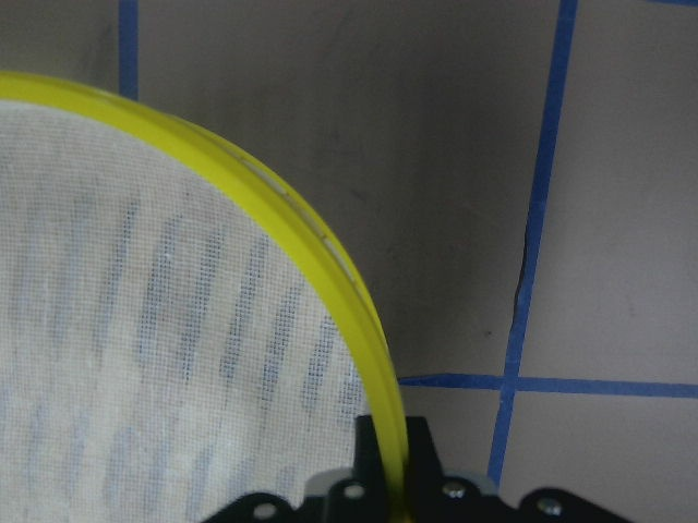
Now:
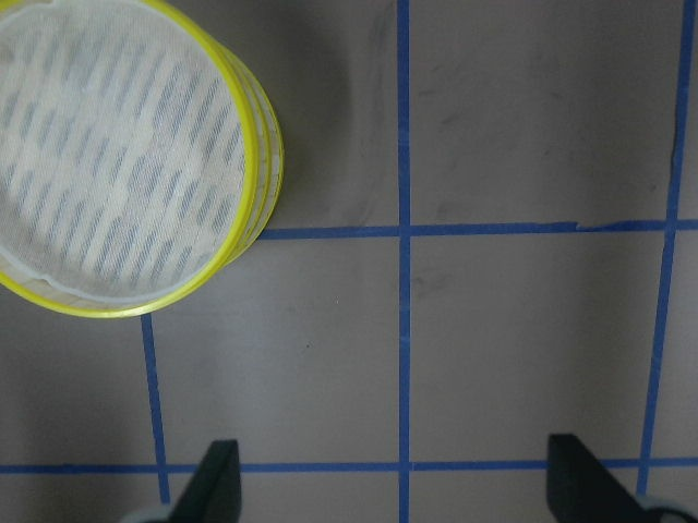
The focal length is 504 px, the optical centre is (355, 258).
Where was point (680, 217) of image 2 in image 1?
[521, 374]
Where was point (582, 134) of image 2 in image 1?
[395, 253]
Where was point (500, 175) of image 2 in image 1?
hidden
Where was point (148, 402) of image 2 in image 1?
out of view
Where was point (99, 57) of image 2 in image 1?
out of view
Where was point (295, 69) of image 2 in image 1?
out of view
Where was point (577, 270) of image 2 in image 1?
hidden
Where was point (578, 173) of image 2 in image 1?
[386, 306]
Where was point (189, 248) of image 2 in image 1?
out of view
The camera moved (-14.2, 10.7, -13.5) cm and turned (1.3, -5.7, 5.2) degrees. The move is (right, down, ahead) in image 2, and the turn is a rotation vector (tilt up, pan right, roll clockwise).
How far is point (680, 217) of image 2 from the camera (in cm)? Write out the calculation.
Match in image 1: (521, 374)
Lens distortion: small
Without the rotation = (521, 374) rotated by (-1.3, 5.7, -5.2) degrees = (591, 372)
Disparity in y = 372 − 217 = 155 px
Pixels from centre = 372 − 258 = 114 px
Depth = (focal length × move down − pixels from centre × move ahead) / disparity = (504 × 10.7 − 114 × (-13.5)) / 155 = (5392.8 − (-1539)) / 155 = 6931.8 / 155 = 44.7 cm
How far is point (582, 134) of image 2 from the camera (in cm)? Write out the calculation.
Match in image 1: (395, 253)
Lens distortion: small
Without the rotation = (395, 253) rotated by (-1.3, 5.7, -5.2) degrees = (446, 258)
Disparity in x = 446 − 582 = -136 px
Pixels from centre = 446 − 355 = 91 px
Depth = (focal length × move right − pixels from centre × move ahead) / disparity = (504 × (-14.2) − 91 × (-13.5)) / (-136) = (-7156.8 − (-1228.5)) / (-136) = -5928.3 / (-136) = 43.6 cm
